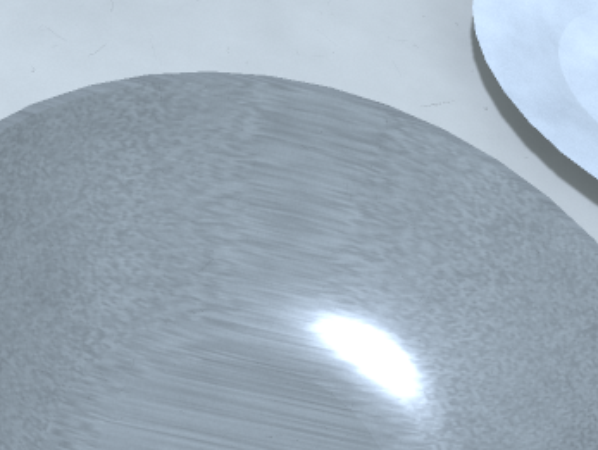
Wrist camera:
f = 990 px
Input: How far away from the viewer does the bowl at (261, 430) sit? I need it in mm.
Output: 262 millimetres
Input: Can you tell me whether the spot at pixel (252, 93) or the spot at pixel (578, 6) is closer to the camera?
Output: The spot at pixel (252, 93)
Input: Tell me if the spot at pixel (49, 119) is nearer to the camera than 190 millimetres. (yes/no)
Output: No
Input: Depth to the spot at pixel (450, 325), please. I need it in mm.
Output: 278 millimetres
